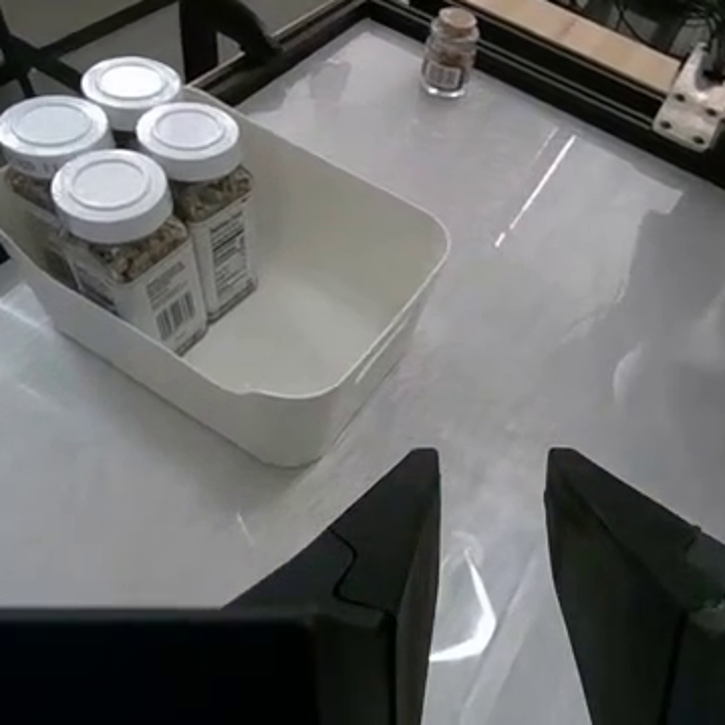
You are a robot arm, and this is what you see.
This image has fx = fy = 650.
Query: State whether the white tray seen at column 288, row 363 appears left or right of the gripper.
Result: left
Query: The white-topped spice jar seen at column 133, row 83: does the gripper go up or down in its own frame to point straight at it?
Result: up
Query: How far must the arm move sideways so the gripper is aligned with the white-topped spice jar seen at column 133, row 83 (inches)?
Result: left 6.0 in
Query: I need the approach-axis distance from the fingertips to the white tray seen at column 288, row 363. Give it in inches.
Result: 9.5 in
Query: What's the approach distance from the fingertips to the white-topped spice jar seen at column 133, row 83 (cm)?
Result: 23.1 cm
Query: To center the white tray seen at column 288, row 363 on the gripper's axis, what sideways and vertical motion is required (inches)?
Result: left 3.7 in, down 2.5 in
